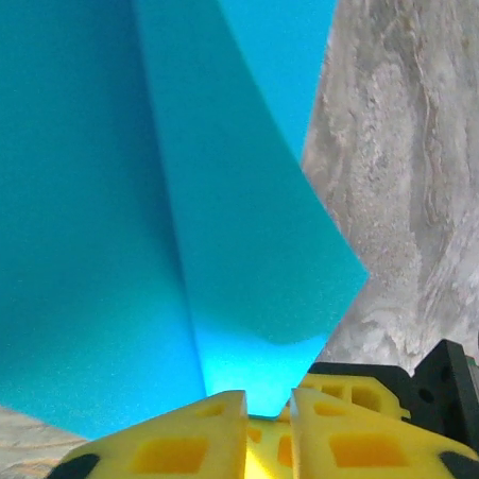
### Gripper vs the teal paper seen at (110, 286) in the camera picture: move up or move down to point straight at it?
up

### left or right to line up w/ the teal paper seen at (110, 286)?
left

### What is the depth gap between the gripper fingertips and the teal paper seen at (110, 286), along the approach direction only?
roughly 0.7 inches

